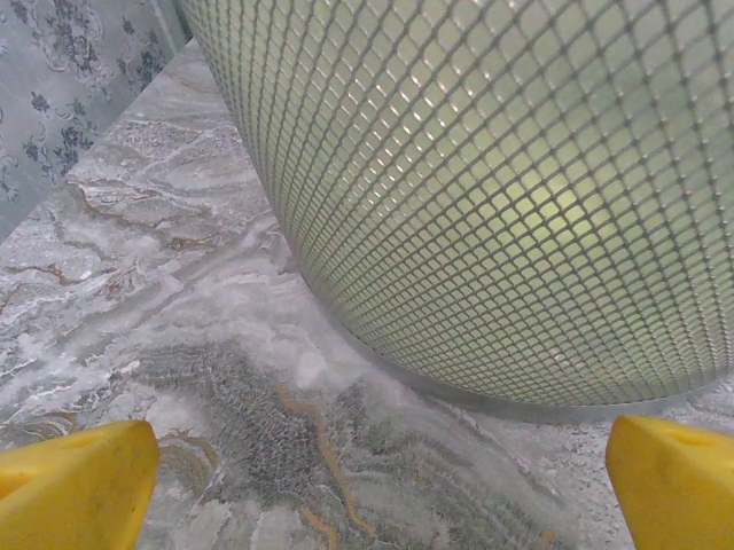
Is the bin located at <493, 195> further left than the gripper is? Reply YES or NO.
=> NO
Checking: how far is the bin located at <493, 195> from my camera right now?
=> From the viewpoint of this photo, the bin located at <493, 195> is 7.8 cm away.
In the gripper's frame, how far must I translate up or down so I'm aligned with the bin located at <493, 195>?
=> The up/down move of the end effector in its own frame that lines it up with the bin located at <493, 195> is 5.1 cm up.
